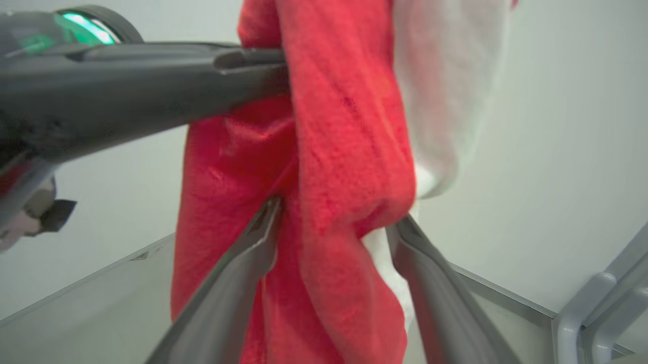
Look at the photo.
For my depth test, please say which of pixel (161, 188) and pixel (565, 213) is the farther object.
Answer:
pixel (161, 188)
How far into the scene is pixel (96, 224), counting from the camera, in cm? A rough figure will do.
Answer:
51
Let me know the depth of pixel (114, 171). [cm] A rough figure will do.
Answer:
50
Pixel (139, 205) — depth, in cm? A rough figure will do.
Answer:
57
